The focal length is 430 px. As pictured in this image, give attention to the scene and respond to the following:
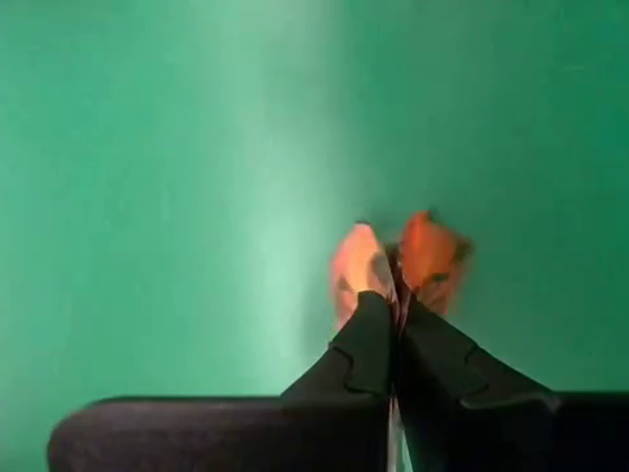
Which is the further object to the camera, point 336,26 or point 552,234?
point 336,26

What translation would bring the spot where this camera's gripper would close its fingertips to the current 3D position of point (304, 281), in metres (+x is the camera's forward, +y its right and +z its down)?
(0.126, -0.024, 0.005)

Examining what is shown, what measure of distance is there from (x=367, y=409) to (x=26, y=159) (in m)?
0.293

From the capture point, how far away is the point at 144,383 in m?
0.242

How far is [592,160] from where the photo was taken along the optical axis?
0.217 meters

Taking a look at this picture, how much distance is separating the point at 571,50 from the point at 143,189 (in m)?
0.253

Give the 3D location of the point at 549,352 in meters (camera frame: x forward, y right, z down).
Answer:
(0.213, 0.124, 0.061)

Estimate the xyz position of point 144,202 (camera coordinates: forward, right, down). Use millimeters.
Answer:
(251, -97, -19)

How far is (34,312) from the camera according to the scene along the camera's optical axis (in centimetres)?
25.5

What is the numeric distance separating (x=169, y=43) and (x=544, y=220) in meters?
0.236

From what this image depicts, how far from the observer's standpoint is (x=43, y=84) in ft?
0.871

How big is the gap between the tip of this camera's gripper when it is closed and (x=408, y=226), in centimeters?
12.1

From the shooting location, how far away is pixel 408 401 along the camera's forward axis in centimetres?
8.2

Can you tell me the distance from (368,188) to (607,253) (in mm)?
132

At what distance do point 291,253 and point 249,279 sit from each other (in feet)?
0.090

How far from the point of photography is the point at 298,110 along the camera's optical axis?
24.2 centimetres

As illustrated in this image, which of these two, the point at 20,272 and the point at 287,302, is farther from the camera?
the point at 20,272

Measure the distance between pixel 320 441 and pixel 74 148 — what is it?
0.897 ft

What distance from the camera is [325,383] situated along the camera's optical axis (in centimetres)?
6.1

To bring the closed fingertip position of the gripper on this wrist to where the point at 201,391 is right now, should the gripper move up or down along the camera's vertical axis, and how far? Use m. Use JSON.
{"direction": "down", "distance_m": 0.066}

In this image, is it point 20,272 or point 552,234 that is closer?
point 552,234

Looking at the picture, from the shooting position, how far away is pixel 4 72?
0.269m

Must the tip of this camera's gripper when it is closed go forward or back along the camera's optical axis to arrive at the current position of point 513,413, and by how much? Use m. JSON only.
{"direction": "back", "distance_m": 0.067}

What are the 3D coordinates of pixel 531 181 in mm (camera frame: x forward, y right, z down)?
(221, 117, -29)

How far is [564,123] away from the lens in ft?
0.725
